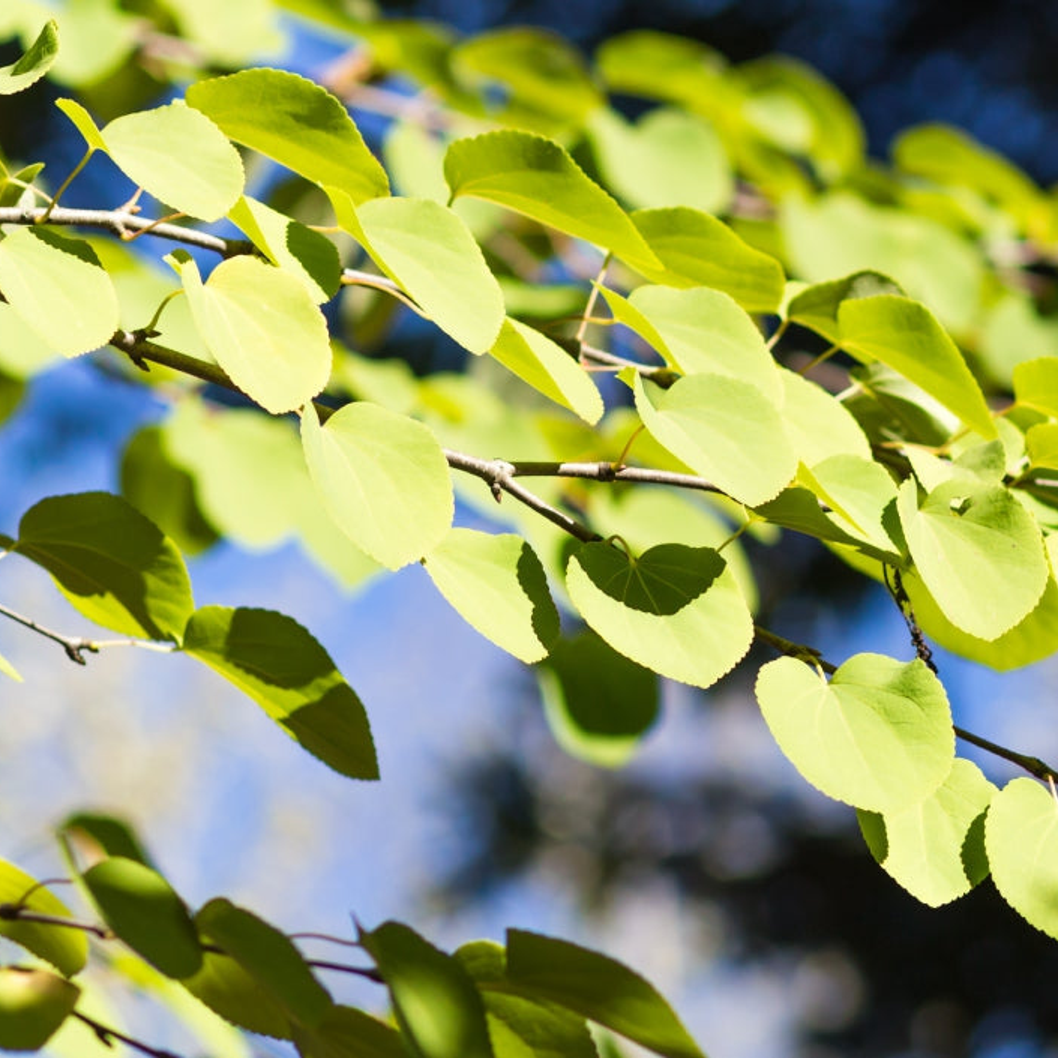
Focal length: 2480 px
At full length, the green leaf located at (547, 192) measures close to 0.070 meters.
